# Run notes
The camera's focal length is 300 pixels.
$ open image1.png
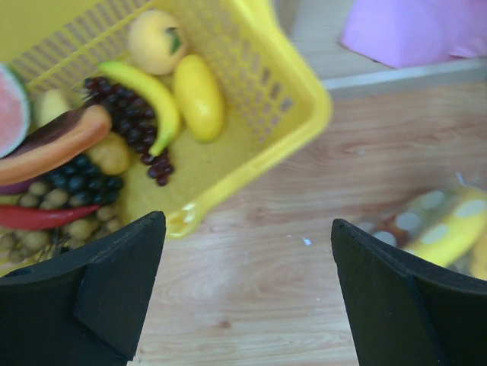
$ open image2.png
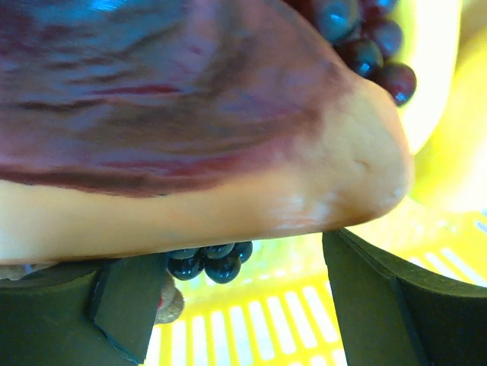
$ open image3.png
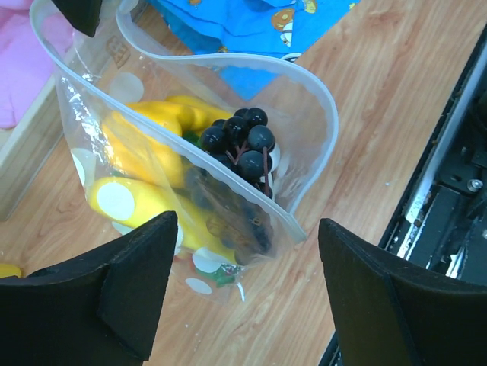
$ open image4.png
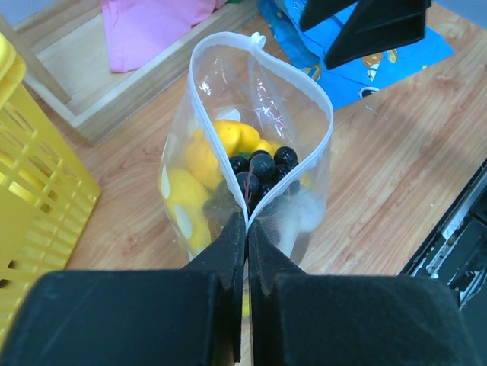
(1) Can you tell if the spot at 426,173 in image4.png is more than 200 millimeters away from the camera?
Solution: yes
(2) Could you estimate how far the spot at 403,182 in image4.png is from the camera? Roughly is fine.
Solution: around 421 millimeters
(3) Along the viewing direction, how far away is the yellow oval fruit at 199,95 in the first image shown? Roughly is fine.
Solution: around 398 millimeters
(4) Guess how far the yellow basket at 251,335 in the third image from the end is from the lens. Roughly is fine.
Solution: around 200 millimeters
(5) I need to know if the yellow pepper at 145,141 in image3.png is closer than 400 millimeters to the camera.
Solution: yes
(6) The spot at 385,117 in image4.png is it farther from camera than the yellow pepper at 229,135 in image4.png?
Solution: yes
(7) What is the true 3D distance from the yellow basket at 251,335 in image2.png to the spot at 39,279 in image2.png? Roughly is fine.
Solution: around 164 millimeters
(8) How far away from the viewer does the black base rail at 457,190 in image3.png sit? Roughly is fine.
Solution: around 317 millimeters
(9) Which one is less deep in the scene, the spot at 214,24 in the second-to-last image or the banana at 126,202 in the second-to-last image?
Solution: the banana at 126,202 in the second-to-last image
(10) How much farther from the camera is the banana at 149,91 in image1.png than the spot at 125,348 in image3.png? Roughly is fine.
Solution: 329 millimeters
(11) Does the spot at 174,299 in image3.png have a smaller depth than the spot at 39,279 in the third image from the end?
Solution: no
